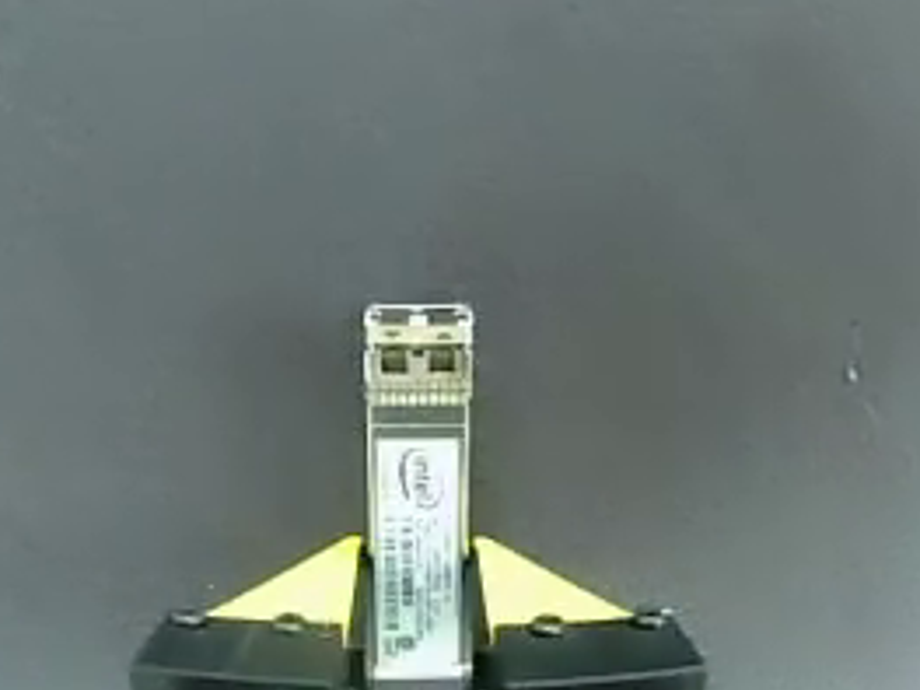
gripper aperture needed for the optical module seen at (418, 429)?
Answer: 14 mm
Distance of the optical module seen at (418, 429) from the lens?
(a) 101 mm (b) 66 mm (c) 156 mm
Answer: a
